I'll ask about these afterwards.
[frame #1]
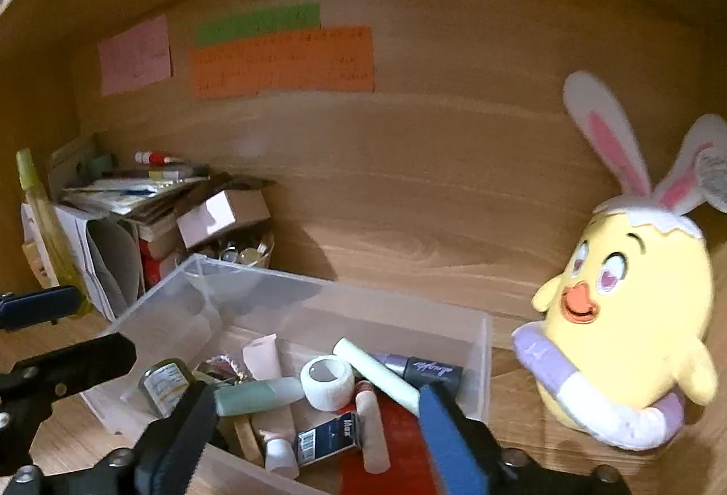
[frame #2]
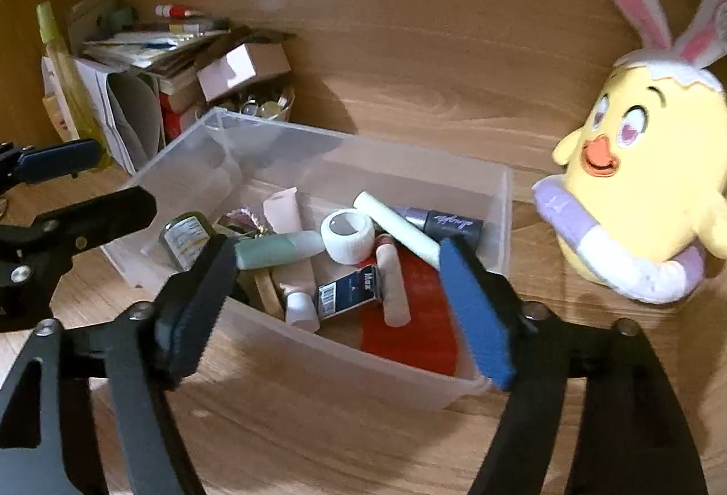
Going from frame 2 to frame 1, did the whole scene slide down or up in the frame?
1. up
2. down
2. down
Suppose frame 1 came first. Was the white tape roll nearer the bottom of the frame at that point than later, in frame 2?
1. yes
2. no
1. yes
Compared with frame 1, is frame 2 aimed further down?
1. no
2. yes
2. yes
